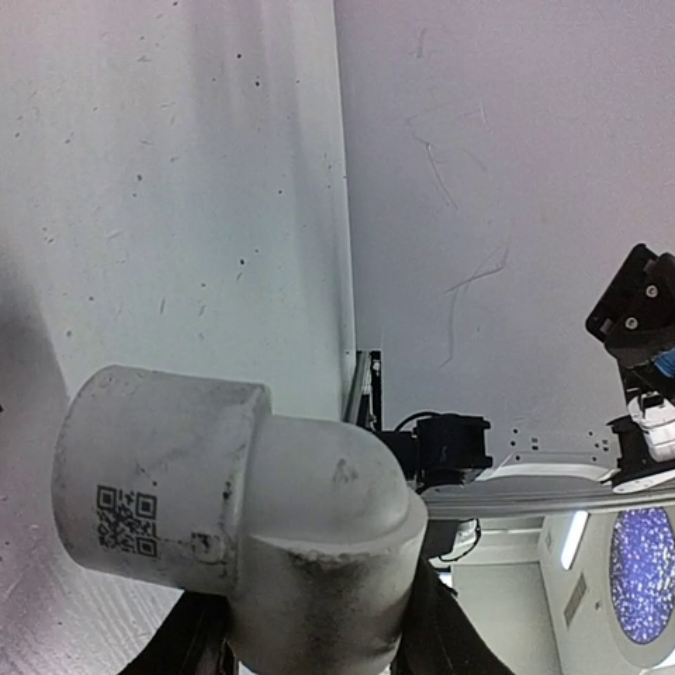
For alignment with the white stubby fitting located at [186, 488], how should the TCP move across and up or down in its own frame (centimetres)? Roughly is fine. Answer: Move 2 cm left and 4 cm up.
